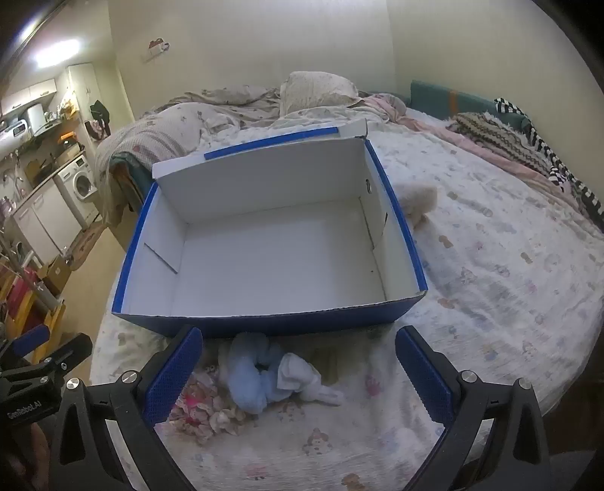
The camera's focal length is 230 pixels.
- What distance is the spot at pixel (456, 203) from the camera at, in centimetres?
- 41.2 centimetres.
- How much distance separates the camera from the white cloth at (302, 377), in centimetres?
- 20.0 centimetres.
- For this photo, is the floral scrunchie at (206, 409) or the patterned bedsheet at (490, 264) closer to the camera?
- The floral scrunchie.
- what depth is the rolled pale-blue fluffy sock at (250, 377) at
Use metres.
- 0.201 metres.
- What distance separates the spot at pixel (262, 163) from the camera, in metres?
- 0.316 metres.
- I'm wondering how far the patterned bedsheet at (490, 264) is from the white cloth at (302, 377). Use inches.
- 13.3 inches.
